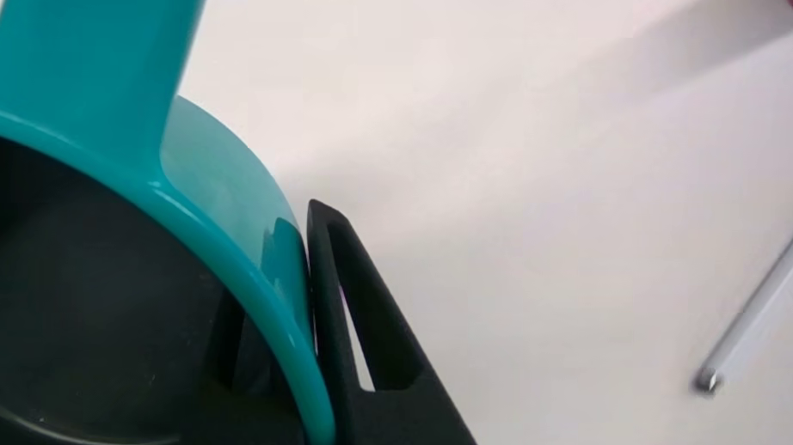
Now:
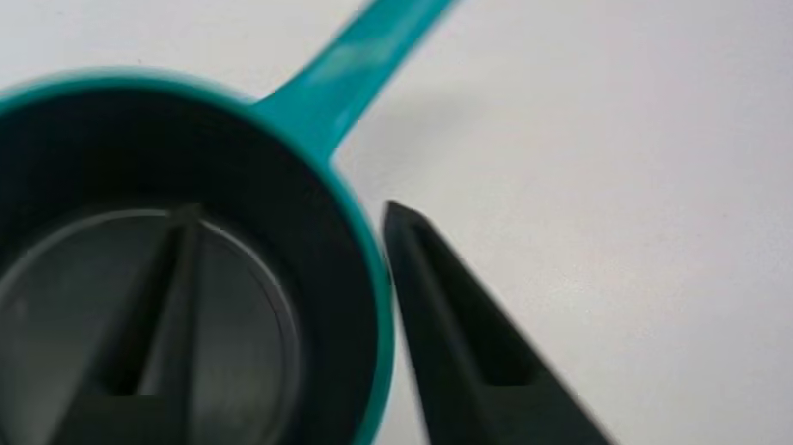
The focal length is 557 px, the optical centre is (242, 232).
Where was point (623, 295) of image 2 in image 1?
[450, 242]
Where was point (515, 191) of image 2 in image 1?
[364, 190]
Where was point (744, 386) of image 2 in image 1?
[536, 280]
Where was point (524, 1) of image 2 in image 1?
[336, 35]
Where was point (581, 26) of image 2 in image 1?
[382, 43]
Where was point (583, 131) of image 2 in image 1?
[401, 129]
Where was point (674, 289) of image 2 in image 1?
[483, 227]
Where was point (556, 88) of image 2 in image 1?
[374, 102]
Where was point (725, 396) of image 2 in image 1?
[526, 290]
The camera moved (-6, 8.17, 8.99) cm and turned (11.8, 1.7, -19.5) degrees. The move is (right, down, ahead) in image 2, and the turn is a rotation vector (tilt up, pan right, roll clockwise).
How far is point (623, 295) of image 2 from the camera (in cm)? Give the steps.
Same point in image 1: (450, 242)
Lens distortion: small
Corrected for the turn = (450, 242) rotated by (-11.8, -1.7, 19.5) degrees = (404, 425)
Shift in x = 404 − 623 = -219 px
Pixels from centre = 404 − 242 = 162 px
Depth = (focal length × move right − pixels from centre × move ahead) ÷ shift = (557 × (-6) − 162 × 8.99) ÷ (-219) = (-3342 − 1456.38) ÷ (-219) = -4798.38 ÷ (-219) = 21.9 cm
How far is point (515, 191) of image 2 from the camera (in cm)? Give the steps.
Same point in image 1: (364, 190)
Lens distortion: small
Corrected for the turn = (364, 190) rotated by (-11.8, -1.7, 19.5) degrees = (336, 344)
Shift in x = 336 − 515 = -179 px
Pixels from centre = 336 − 242 = 94 px
Depth = (focal length × move right − pixels from centre × move ahead) ÷ shift = (557 × (-6) − 94 × 8.99) ÷ (-179) = (-3342 − 845.06) ÷ (-179) = -4187.06 ÷ (-179) = 23.4 cm
